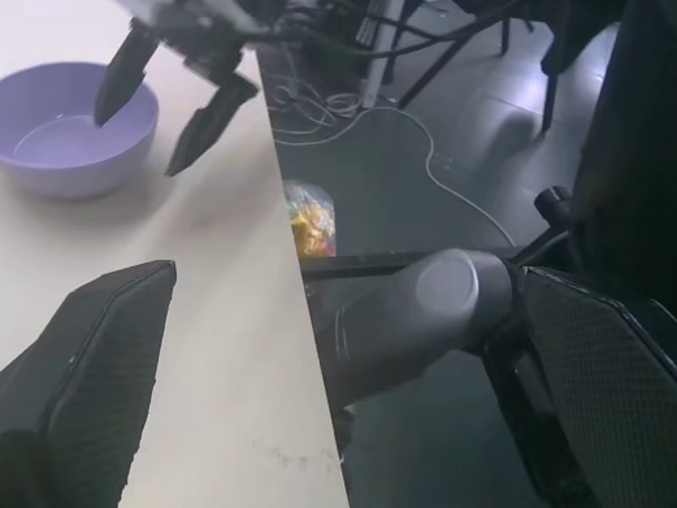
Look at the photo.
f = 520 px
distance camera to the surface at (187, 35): 292 millimeters
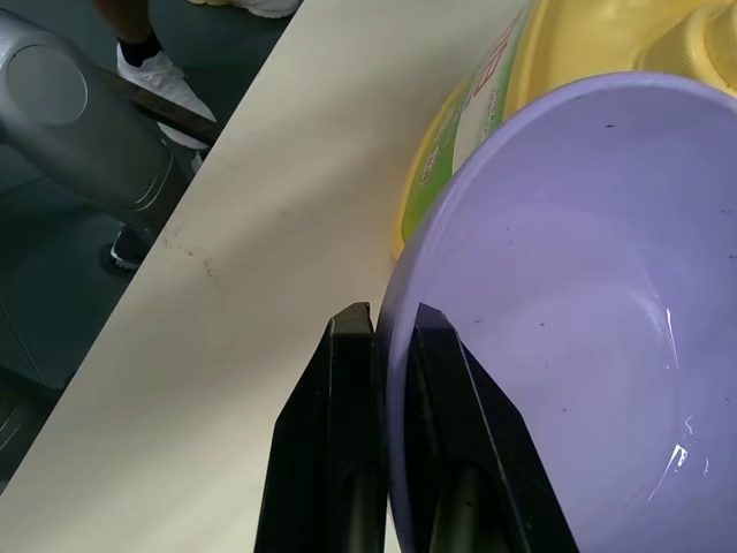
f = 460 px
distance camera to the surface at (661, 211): 125 millimeters
